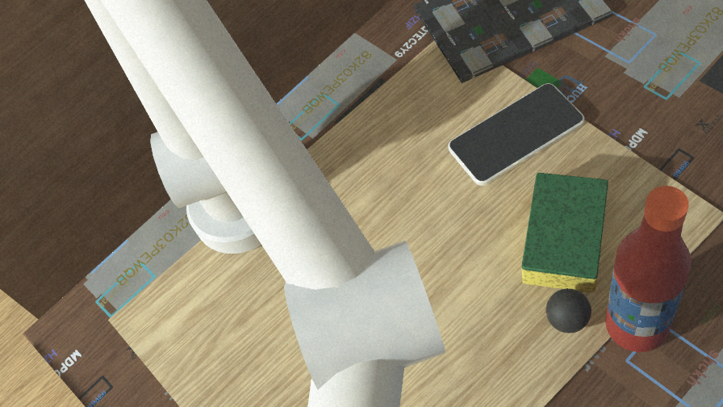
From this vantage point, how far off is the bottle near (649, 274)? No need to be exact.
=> Judging by eye, the bottle near (649, 274) is 695 mm from the camera.
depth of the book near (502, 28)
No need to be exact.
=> The camera is separated from the book near (502, 28) by 1040 mm.
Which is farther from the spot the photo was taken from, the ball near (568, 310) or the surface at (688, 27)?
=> Between the ball near (568, 310) and the surface at (688, 27), the object deeper in the scene is the surface at (688, 27).
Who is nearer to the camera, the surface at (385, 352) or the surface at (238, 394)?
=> Weighing the surface at (385, 352) against the surface at (238, 394) for camera distance, the nearer is the surface at (385, 352).
